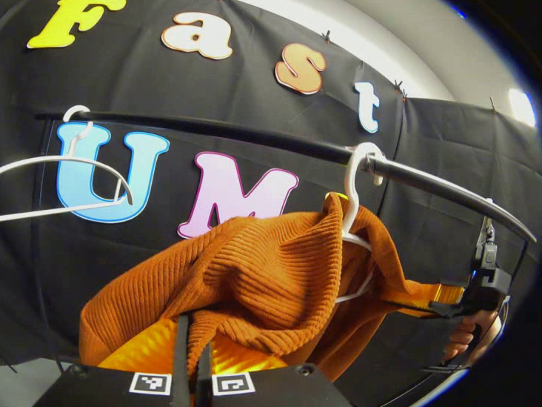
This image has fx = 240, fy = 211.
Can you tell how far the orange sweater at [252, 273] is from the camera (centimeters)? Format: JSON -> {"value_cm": 11.6}
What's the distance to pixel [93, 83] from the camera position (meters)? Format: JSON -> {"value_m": 0.449}
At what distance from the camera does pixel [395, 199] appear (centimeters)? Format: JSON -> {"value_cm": 109.7}
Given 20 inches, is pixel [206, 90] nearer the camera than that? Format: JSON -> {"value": false}
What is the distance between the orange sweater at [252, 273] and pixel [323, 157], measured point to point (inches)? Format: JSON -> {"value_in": 5.6}
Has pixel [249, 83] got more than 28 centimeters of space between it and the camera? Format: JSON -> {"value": true}
